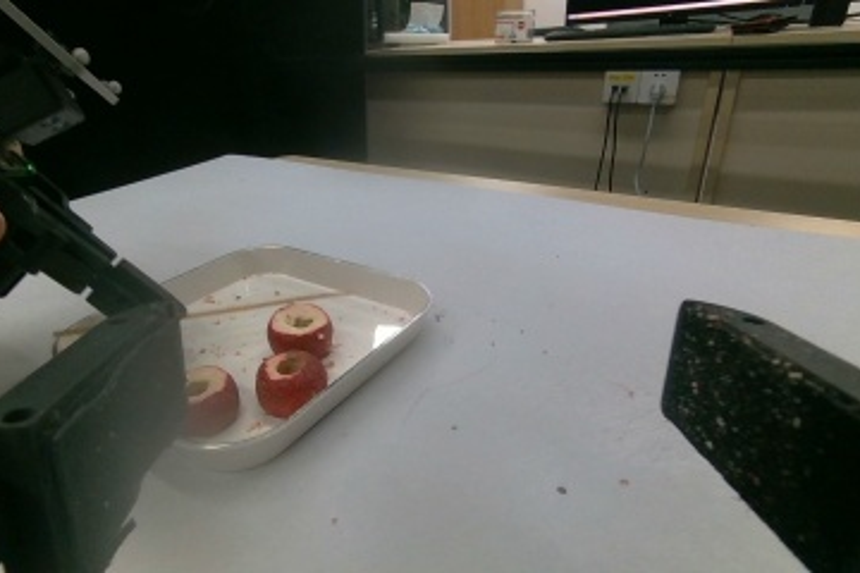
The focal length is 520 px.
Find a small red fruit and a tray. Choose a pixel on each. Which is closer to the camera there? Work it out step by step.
Small red fruit: pixel (290, 380), depth: about 20.6 cm
Tray: pixel (230, 292), depth: about 32.2 cm
Comparison: 20.6 < 32.2
Closer to the camera: small red fruit
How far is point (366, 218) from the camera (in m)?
0.43
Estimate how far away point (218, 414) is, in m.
0.20
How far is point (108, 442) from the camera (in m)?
0.07
